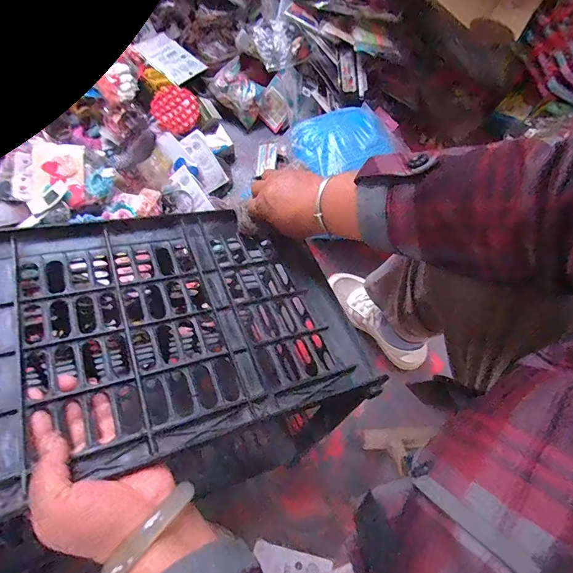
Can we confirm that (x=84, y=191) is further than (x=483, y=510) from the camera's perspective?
Yes

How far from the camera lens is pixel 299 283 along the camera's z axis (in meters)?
0.443

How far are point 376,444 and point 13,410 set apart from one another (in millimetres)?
607

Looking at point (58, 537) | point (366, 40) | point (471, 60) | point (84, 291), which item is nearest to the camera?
point (58, 537)

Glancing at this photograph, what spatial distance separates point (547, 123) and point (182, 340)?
94.5 centimetres

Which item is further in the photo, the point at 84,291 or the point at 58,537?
the point at 84,291

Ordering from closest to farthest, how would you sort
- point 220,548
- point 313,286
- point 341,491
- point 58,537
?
point 58,537 < point 220,548 < point 313,286 < point 341,491

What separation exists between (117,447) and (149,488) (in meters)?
0.046

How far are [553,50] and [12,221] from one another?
1.253 m

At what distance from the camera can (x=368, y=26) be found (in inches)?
31.73

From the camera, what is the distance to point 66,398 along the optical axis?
313 millimetres

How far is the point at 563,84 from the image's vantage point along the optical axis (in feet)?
2.834

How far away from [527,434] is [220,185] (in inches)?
30.00

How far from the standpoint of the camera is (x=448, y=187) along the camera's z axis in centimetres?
29.5

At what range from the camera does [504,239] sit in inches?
11.17

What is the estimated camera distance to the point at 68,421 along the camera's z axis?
307mm

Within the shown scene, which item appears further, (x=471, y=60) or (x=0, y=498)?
(x=471, y=60)

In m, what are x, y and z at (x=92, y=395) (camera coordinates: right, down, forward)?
(-0.166, 0.093, 0.320)

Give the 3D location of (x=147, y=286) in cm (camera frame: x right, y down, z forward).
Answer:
(-14.8, 0.0, 39.9)

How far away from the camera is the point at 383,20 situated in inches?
31.71

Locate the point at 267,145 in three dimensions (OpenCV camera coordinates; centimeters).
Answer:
(-4.4, -33.1, 88.0)

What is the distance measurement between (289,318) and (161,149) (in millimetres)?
589

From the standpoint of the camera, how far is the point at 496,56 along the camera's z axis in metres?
0.900
